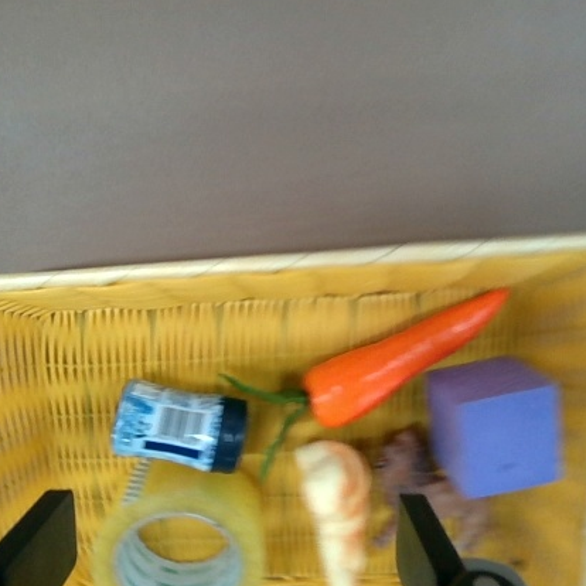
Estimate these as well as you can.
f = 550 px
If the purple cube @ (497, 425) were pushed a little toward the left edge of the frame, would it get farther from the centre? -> no
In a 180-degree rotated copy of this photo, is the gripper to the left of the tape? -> yes
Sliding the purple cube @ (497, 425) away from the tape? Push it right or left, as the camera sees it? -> right
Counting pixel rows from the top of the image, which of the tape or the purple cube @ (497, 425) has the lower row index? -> the purple cube
